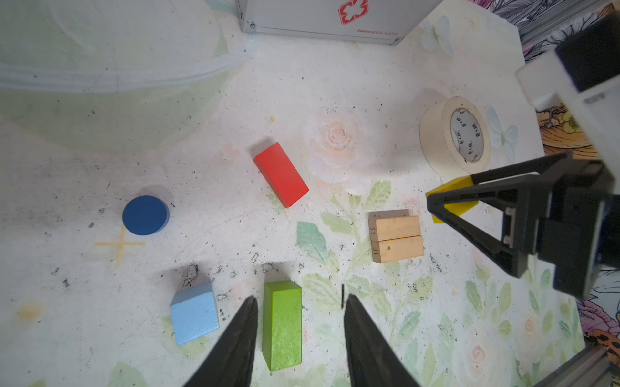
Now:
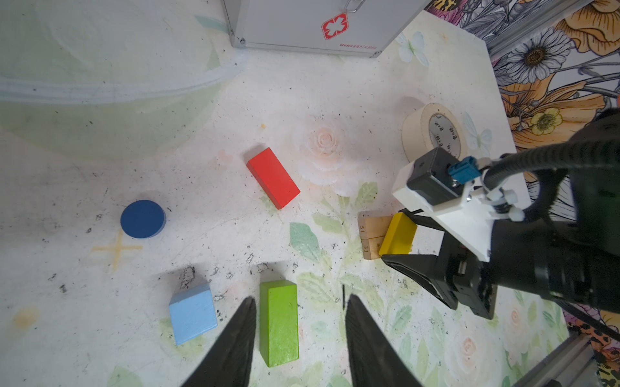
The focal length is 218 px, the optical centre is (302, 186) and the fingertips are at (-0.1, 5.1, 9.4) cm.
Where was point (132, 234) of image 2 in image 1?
[134, 231]
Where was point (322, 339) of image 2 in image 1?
[326, 342]
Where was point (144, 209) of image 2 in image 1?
[147, 205]
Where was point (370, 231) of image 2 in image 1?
[381, 233]
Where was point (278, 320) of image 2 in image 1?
[281, 324]
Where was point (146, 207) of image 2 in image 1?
[149, 203]
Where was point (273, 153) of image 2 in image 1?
[282, 149]
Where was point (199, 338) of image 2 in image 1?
[201, 337]
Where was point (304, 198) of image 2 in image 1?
[312, 196]
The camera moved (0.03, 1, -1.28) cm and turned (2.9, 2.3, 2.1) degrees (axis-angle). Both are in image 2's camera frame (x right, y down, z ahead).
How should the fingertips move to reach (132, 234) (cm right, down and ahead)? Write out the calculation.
In image 1: (134, 231)
Lens distortion: small
Corrected for the turn = (134, 231) rotated by (-2.9, -2.3, -2.1) degrees = (119, 251)
Shift in y = 251 - 234 = 17 px
Pixels from centre = 251 - 186 = 65 px
Depth = (focal length × move down - pixels from centre × move ahead) / shift = (218 × 1 - 65 × (-1.28)) / 17 = (218 - (-83.2)) / 17 = 301.2 / 17 = 17.7 cm
Right of the camera ≈ -13.8 cm
Down from the camera ≈ 3.7 cm
From the fingertips = (right, down, depth) - fingertips = (-13.8, 3.7, 17.7) - (-0.1, 5.1, 9.4) = (-13.7, -1.4, 8.3) cm
Between the fingers? no
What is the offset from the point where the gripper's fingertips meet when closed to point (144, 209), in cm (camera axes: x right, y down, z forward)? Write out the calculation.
In image 1: (147, 205)
Lens distortion: small
Corrected for the turn = (147, 205) rotated by (-2.9, -2.3, -2.1) degrees = (133, 223)
Shift in y = 223 - 209 = 14 px
Pixels from centre = 223 - 186 = 37 px
Depth = (focal length × move down - pixels from centre × move ahead) / shift = (218 × 1 - 37 × (-1.28)) / 14 = (218 - (-47.36)) / 14 = 265.36 / 14 = 19.0 cm
Right of the camera = (x - centre x) × depth / focal length = (144 - 302) × 19.0 / 218 = -13.8 cm
Down from the camera = (y - centre y) × depth / focal length = (209 - 186) × 19.0 / 218 = 2.0 cm
From the fingertips = (right, down, depth) - fingertips = (-13.8, 2.0, 19.0) - (-0.1, 5.1, 9.4) = (-13.7, -3.1, 9.6) cm
Between the fingers? no
